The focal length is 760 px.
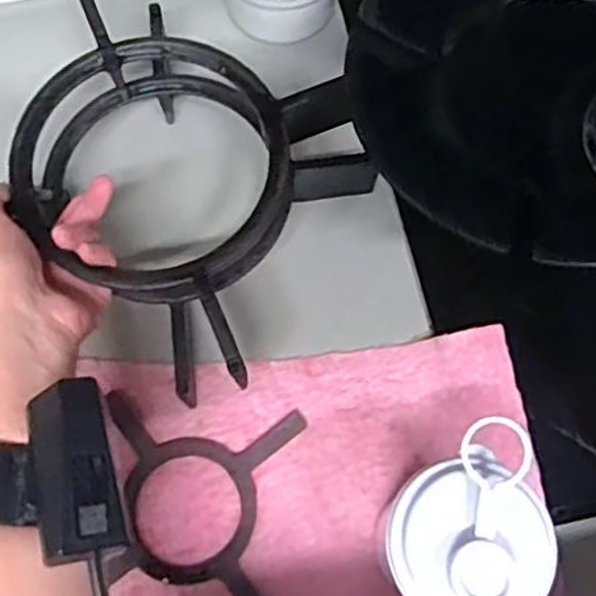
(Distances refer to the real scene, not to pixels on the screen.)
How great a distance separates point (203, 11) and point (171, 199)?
164 mm

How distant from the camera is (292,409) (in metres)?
0.510

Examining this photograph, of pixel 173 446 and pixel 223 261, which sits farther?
pixel 173 446

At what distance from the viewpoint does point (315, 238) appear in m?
0.554

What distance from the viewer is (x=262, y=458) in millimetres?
499

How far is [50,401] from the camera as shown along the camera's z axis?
0.311 metres

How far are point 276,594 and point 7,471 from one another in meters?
0.214

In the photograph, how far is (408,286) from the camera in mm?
546

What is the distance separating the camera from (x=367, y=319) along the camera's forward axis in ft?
1.759

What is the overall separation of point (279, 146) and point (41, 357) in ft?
0.622

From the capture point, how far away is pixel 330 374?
0.516 metres

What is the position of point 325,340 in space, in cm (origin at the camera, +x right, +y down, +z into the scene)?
(1.9, 2.9, 52.6)

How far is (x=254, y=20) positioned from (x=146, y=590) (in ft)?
1.385

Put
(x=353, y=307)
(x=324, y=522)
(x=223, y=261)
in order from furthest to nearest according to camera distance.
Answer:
(x=353, y=307), (x=324, y=522), (x=223, y=261)

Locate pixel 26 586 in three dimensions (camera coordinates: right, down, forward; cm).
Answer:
(-10.5, 11.2, 30.0)

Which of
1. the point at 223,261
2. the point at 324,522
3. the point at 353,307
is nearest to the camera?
the point at 223,261

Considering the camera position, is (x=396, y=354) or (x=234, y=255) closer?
(x=234, y=255)

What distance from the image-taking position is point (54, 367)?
0.374m

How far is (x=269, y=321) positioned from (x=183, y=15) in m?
0.263

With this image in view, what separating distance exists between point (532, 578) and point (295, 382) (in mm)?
204

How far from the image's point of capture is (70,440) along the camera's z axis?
0.305 metres

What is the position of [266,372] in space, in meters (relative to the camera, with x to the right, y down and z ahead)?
(-0.021, 0.051, 0.516)

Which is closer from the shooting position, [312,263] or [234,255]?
[234,255]
